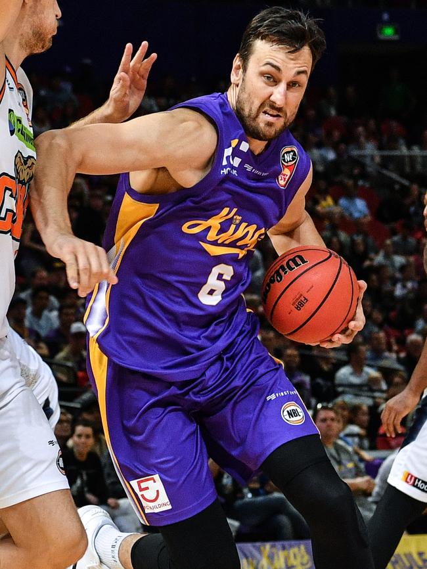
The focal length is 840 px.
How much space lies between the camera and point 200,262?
3.39 metres

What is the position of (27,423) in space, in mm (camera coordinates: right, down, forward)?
(-656, 490, 2961)

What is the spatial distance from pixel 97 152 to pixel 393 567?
424 cm

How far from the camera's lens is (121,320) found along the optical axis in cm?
343

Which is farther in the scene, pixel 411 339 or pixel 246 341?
pixel 411 339

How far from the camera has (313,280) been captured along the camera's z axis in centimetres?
359

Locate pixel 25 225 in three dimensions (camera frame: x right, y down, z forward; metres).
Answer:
(-2.20, -0.69, 9.81)

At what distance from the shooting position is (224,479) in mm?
6719

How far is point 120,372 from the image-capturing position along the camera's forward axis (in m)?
3.45

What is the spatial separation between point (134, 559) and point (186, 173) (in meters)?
1.76

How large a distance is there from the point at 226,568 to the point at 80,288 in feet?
4.63

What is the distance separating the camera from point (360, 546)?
3154 millimetres

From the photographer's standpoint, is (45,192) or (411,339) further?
(411,339)

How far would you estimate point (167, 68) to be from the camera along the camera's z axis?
16328 mm

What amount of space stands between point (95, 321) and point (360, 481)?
399 cm

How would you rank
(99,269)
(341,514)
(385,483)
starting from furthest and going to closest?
(385,483)
(341,514)
(99,269)

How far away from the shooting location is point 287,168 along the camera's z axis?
367 centimetres

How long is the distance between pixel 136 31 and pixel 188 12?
1.24 meters

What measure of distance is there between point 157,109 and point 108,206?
369cm

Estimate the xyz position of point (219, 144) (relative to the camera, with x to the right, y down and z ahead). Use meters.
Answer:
(0.02, -0.56, 3.36)

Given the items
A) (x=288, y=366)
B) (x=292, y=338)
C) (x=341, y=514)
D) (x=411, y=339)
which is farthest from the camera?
(x=411, y=339)

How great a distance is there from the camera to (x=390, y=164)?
1577 cm

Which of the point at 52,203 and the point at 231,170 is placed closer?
the point at 52,203
